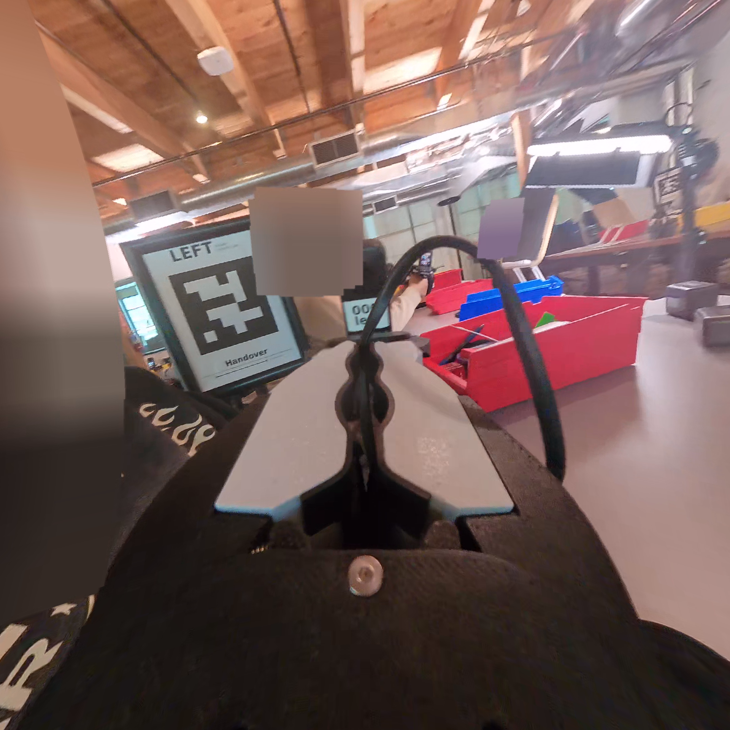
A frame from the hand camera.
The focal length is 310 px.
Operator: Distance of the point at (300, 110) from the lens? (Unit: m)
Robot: about 4.16 m
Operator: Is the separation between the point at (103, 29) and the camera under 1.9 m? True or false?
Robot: false
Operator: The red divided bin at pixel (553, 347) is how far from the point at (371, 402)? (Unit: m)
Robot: about 0.41 m
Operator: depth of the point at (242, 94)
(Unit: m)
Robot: about 3.14 m
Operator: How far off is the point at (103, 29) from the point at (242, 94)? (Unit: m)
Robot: about 1.09 m
